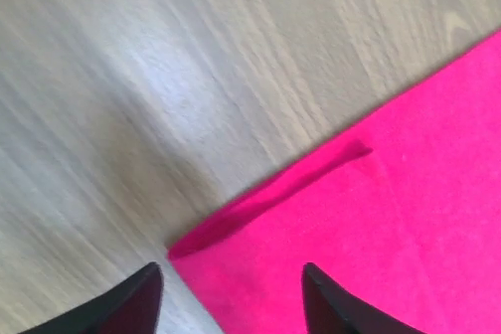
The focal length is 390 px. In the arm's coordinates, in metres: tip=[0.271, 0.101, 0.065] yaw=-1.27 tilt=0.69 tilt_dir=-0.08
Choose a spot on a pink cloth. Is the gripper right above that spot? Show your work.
Pink cloth: pixel (427, 208)
Going straight down, the gripper lands at: (203, 236)
Offset right in the image: about 0.133 m
Offset up in the image: about 0.007 m
Image right, in the arm's axes = (cos(yaw), sin(yaw)) = (cos(-1.27), sin(-1.27)) = (0.296, -0.955)
Image up, in the arm's axes = (-sin(yaw), cos(yaw)) = (0.955, 0.296)
Move = offset right * image right + offset up * image up = 0.133 * (0.296, -0.955) + 0.007 * (0.955, 0.296) = (0.046, -0.125) m
Goal = tip + move = (0.271, 0.101) + (0.046, -0.125) = (0.317, -0.024) m
Length of the move = sqrt(0.046^2 + (-0.125)^2) = 0.133 m
Lined up (within 0.02 m)? 0.133 >= 0.02, so no
